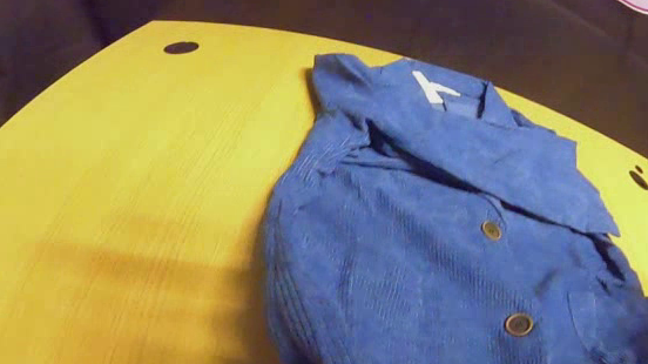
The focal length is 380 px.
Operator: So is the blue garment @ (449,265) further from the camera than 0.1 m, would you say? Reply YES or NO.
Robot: YES
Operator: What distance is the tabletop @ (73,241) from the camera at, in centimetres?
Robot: 25 cm, roughly.
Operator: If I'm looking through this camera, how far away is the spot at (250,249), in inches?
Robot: Maybe 11 in.
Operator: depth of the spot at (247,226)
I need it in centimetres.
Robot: The depth is 29 cm.
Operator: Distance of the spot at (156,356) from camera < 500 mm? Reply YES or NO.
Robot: YES
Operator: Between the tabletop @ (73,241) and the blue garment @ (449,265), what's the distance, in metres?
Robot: Approximately 0.31 m.
